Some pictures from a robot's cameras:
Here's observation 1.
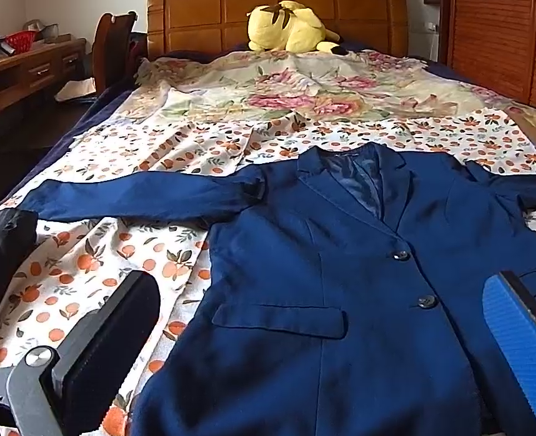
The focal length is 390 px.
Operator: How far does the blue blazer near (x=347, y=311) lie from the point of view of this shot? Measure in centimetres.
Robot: 38cm
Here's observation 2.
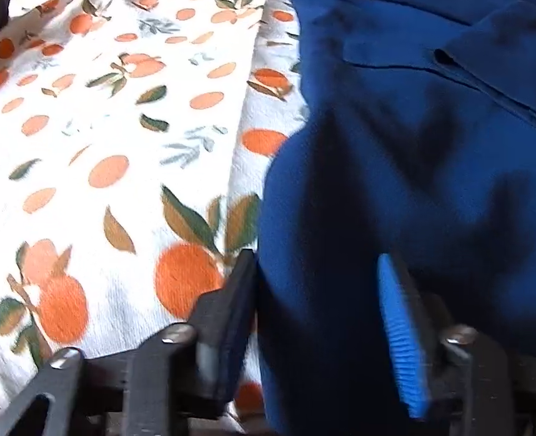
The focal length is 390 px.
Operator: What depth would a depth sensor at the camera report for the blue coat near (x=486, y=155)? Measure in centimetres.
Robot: 15cm
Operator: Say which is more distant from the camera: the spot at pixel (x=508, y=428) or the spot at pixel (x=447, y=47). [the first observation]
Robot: the spot at pixel (x=447, y=47)
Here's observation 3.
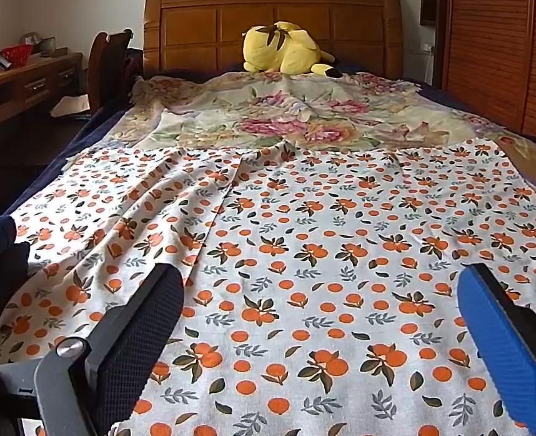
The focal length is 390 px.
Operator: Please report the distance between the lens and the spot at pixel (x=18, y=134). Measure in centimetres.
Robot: 145cm
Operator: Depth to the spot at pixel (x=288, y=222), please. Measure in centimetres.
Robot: 68cm
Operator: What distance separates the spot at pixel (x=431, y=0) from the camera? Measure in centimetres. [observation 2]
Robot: 27cm
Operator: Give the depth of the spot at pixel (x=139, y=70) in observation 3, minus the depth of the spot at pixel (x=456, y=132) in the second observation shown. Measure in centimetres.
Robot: 168cm
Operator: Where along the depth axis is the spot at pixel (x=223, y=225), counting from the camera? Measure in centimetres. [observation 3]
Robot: 67cm
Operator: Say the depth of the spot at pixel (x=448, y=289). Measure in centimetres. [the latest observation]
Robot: 49cm
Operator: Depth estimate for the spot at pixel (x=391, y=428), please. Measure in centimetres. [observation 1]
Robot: 25cm
